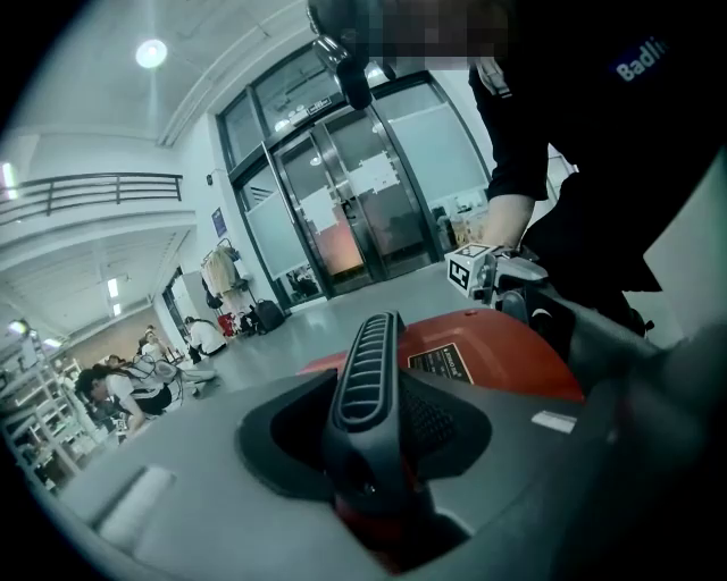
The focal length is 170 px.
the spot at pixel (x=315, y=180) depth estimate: 2.1 m
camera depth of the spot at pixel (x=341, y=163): 2.0 m
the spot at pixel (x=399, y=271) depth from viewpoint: 2.3 m
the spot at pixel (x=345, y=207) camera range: 2.2 m
